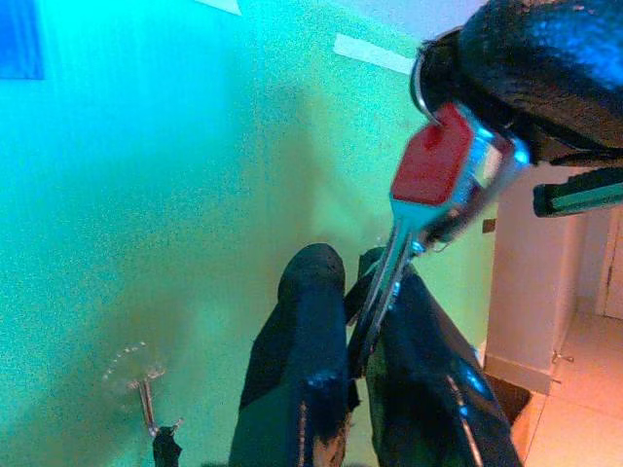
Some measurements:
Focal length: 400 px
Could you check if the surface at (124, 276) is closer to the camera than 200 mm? yes
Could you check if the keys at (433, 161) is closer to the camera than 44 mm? no
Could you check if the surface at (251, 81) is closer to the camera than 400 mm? yes
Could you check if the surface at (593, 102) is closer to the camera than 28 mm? no
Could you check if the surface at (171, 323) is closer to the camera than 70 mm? no
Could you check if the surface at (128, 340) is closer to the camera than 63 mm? no
